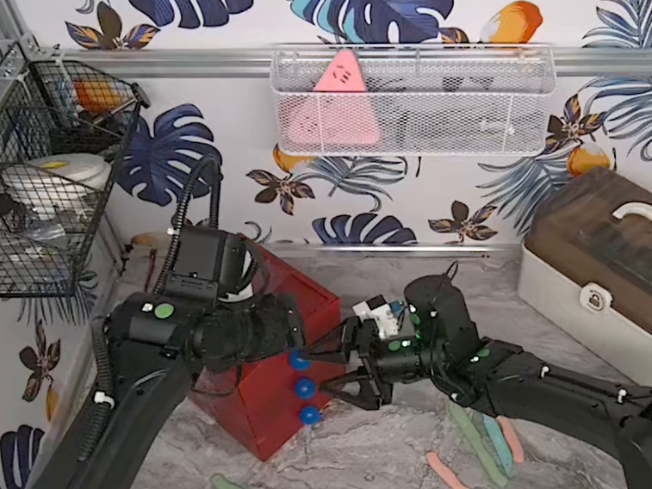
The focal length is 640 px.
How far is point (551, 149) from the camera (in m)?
1.10
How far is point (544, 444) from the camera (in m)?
0.99
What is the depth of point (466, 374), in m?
0.71
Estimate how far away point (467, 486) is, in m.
0.94
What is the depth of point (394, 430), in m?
1.00
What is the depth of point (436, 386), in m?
0.74
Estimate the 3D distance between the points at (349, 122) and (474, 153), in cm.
18.8
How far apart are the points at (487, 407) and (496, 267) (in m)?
0.56
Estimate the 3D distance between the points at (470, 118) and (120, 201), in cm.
64.9
